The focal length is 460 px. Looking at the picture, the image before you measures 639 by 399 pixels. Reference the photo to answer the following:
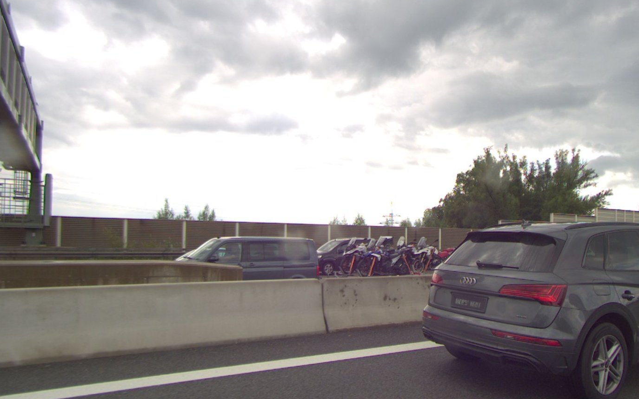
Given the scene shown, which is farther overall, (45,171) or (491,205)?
(491,205)

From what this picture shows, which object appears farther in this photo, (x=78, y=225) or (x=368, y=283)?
(x=78, y=225)

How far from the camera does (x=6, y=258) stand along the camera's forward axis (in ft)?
24.1

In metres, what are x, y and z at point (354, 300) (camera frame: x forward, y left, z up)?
(2.90, -0.23, -0.62)

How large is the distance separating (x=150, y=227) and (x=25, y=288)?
28652 mm

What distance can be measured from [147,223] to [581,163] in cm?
7005

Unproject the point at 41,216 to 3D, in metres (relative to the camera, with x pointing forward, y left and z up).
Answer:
(29.13, 17.02, -1.07)

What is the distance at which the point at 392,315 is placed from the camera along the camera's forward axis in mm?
2857

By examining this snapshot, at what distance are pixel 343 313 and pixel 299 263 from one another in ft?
37.8

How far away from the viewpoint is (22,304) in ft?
17.2

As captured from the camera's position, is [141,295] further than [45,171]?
No

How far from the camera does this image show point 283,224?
38.2 metres

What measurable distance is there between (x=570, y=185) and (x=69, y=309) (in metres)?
84.3

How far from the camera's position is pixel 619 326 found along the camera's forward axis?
413 cm

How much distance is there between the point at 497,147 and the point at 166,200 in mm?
50511

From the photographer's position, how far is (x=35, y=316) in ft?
17.3

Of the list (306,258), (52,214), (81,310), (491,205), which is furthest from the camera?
(491,205)

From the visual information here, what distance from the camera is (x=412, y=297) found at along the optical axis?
9.96ft

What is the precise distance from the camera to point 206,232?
35656mm

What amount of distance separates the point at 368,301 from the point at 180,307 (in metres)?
3.80

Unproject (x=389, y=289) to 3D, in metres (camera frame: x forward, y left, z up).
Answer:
(2.99, -0.47, -0.58)

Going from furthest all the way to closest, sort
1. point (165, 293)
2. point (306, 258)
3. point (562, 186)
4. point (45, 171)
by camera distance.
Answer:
point (562, 186)
point (45, 171)
point (306, 258)
point (165, 293)

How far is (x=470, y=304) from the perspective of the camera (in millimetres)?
3165
